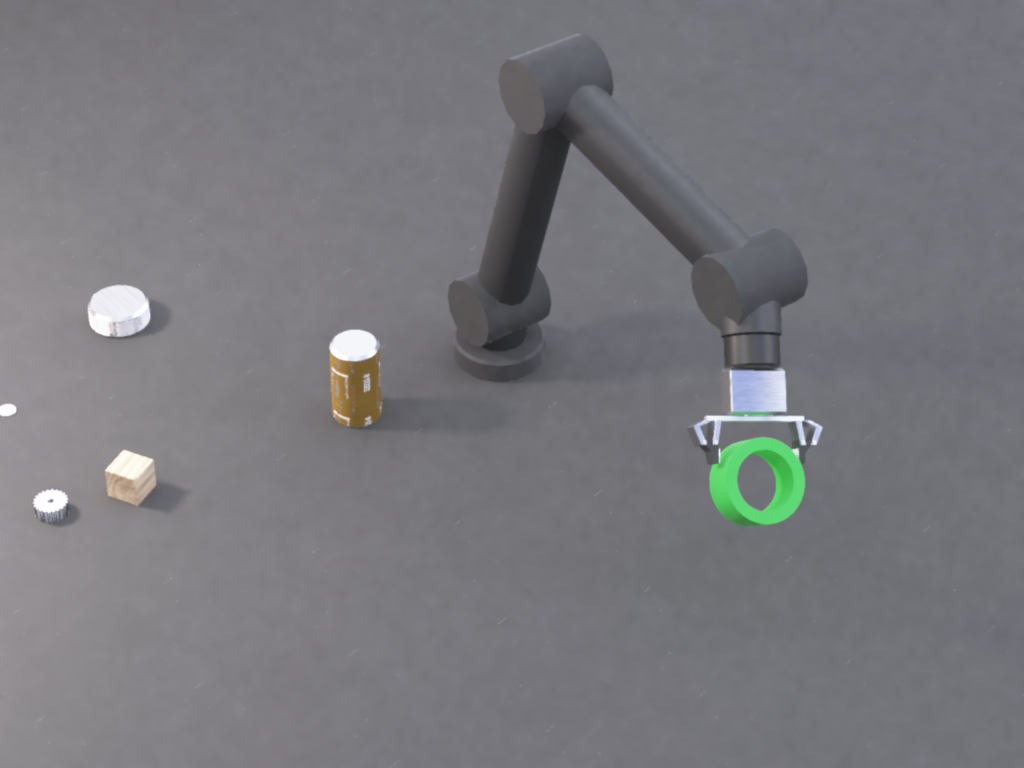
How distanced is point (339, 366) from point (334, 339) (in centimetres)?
4.0

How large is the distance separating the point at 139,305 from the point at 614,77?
964 mm

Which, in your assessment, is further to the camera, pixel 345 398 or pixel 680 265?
pixel 680 265

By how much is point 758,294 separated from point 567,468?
42.7 cm

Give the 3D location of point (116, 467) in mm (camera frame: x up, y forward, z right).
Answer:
(-108, 3251, -512)

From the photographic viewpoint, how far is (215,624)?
309.2cm

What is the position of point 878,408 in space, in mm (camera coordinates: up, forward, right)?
(-33, 3430, 501)

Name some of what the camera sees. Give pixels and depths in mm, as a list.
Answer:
- cube (130,477): 3236 mm

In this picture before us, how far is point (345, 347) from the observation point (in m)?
3.327

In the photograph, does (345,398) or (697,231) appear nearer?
(697,231)

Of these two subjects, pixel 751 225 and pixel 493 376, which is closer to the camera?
pixel 493 376

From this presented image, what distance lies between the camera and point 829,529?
323.7 centimetres

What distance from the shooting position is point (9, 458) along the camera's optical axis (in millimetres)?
3333

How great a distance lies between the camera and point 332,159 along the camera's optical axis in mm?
3893

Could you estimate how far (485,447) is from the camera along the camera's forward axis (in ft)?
11.019

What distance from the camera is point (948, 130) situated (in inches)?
156.38

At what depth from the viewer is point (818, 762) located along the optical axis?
2922 mm

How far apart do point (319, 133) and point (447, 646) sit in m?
1.159
